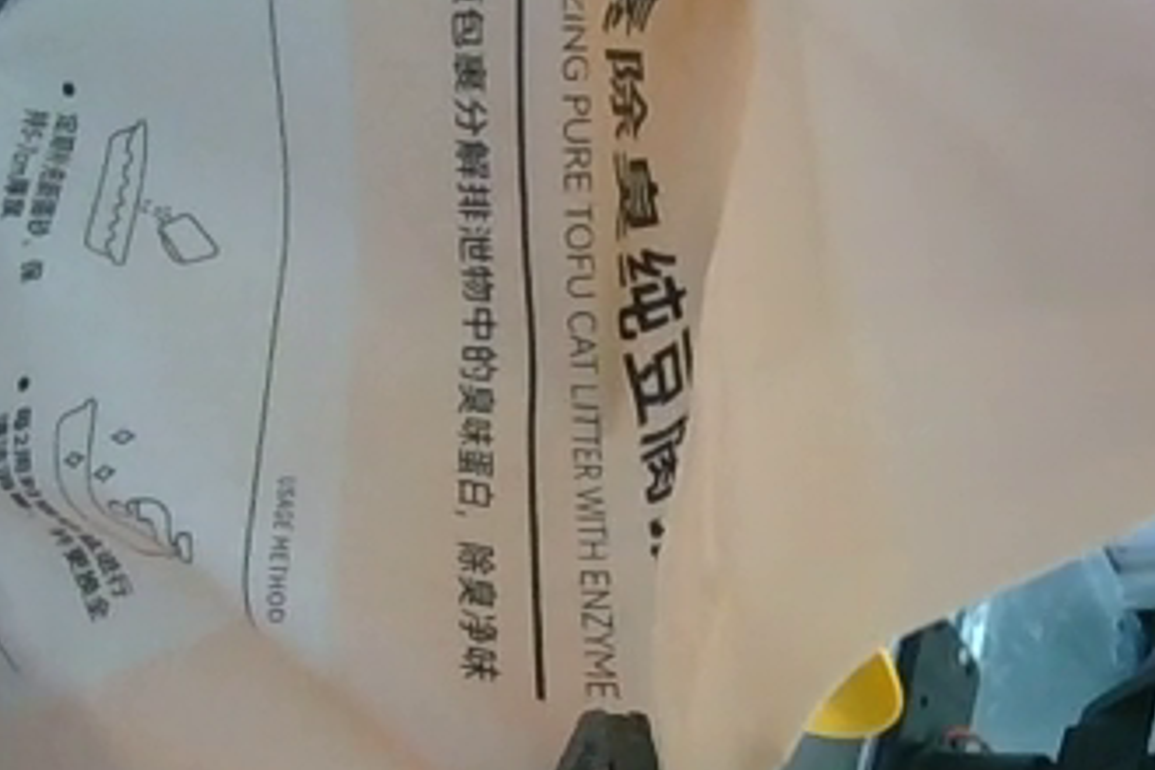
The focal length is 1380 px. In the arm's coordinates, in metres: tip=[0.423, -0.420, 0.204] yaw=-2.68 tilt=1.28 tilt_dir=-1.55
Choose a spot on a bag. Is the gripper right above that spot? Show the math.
Bag: at (383, 75)
Spot straight below the gripper: (482, 738)
Offset right in the picture ≈ -0.009 m
Offset up in the picture ≈ 0.085 m
Picture right, in the arm's axes = (cos(yaw), sin(yaw)) = (cos(-2.68), sin(-2.68)) = (-0.895, -0.445)
Picture up, in the arm's axes = (-sin(yaw), cos(yaw)) = (0.445, -0.895)
Move = offset right · picture right + offset up · picture up = -0.009 · (-0.895, -0.445) + 0.085 · (0.445, -0.895) = (0.046, -0.072) m
New position = tip + move = (0.423, -0.420) + (0.046, -0.072) = (0.469, -0.492) m
Distance to move = √(0.046² + (-0.072)²) = 0.085 m
Lined up (within 0.02 m)? 0.085 ≥ 0.02, so no
